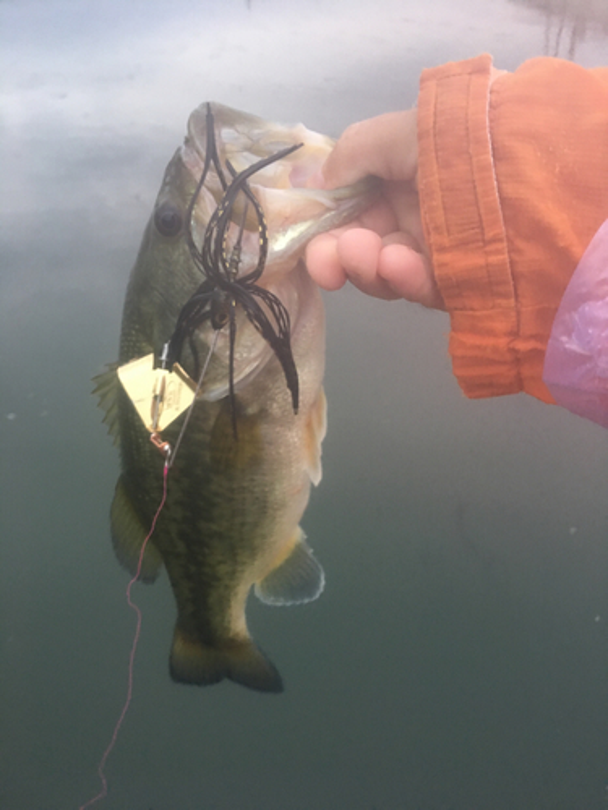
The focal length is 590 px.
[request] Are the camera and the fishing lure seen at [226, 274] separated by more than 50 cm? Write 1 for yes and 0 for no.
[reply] 0
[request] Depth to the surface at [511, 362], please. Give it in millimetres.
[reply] 193 mm
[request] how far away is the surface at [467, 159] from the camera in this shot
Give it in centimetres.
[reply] 17.9 cm
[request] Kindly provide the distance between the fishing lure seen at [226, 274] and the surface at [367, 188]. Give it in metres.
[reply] 0.061 m
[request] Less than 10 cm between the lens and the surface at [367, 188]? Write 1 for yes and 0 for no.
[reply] 0
